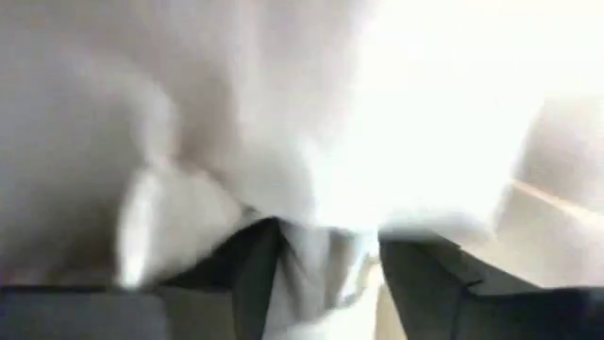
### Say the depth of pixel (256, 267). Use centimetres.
7.2 cm

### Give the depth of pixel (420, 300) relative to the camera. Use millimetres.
75 mm

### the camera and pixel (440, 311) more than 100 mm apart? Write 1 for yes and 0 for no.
0

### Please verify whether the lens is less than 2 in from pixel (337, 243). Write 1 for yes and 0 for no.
0

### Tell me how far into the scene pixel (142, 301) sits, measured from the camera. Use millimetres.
35 mm

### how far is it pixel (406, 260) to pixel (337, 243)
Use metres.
0.024 m

